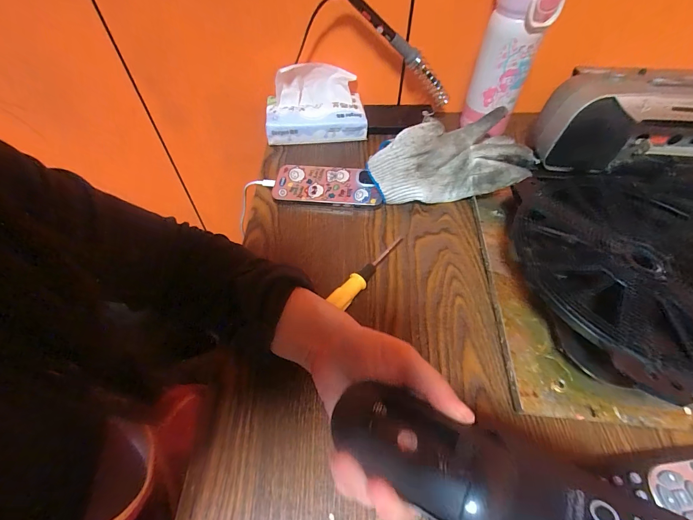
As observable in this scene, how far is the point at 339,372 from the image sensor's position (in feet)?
0.728

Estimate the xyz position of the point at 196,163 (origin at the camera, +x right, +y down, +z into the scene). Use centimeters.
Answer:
(-33.5, -21.4, 73.0)

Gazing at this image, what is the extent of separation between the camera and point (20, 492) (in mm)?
210

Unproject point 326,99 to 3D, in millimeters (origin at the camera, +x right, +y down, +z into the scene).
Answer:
(-31, -246, 502)

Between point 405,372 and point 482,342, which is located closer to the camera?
point 405,372

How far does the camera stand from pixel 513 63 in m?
0.401

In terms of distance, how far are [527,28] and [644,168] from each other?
206mm

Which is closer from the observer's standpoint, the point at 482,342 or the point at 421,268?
the point at 482,342

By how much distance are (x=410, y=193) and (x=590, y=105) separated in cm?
22.1

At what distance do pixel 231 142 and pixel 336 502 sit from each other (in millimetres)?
665

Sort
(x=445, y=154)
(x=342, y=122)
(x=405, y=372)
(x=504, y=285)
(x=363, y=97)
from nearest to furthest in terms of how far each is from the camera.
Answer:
(x=405, y=372) < (x=504, y=285) < (x=445, y=154) < (x=342, y=122) < (x=363, y=97)

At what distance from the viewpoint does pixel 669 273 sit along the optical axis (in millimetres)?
293

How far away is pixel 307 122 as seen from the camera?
0.484m

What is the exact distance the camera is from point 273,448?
26.4 centimetres

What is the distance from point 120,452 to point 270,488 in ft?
0.384

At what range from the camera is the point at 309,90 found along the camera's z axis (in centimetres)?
50.1

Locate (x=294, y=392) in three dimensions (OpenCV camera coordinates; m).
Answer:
(-0.046, 0.117, 0.289)

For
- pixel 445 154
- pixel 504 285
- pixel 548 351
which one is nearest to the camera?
pixel 548 351

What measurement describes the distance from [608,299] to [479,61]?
33.9cm

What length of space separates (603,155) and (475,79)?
0.191 metres

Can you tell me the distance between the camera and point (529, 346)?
0.307 metres

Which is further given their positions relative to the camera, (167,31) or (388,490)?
(167,31)

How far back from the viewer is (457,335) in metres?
0.322
